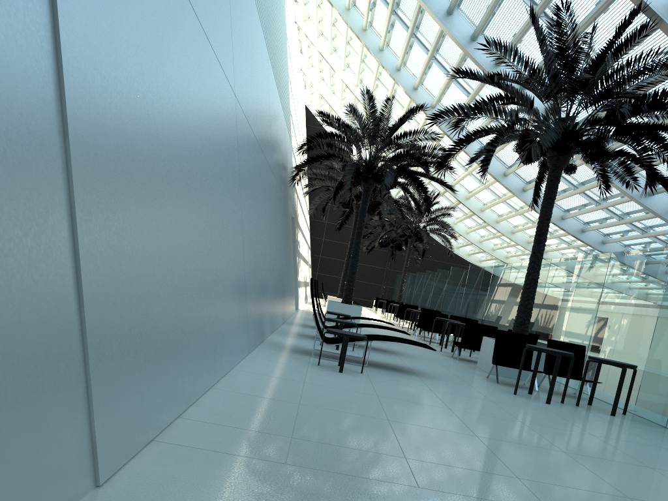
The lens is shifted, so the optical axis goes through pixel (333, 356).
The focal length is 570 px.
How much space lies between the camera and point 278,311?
40.7 feet

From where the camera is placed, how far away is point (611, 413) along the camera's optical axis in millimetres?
8237

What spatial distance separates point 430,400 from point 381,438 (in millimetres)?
2326

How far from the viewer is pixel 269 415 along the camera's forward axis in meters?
4.52

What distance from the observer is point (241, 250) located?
23.7 ft

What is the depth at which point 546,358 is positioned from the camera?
1006 centimetres

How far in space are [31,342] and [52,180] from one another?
2.27ft

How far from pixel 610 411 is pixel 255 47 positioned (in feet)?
27.2

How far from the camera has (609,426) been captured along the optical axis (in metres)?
7.23

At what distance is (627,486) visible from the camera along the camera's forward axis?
439 cm

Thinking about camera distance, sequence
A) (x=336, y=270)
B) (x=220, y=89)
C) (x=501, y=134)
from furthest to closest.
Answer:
(x=336, y=270)
(x=501, y=134)
(x=220, y=89)

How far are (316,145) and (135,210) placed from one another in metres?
12.6

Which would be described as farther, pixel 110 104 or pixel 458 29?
pixel 458 29

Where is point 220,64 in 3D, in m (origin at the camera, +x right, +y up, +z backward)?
(-1.23, 3.17, -6.16)

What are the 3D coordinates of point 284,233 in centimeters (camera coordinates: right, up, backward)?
(-130, 324, -1507)

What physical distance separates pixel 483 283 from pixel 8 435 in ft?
59.5

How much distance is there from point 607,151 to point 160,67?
937 cm

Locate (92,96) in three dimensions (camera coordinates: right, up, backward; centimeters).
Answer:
(-113, 122, -268)

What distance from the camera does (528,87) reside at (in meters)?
11.2

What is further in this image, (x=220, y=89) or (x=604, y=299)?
(x=604, y=299)

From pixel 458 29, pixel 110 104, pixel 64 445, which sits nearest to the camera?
pixel 64 445

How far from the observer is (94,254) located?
263 cm

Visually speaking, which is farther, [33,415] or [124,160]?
[124,160]
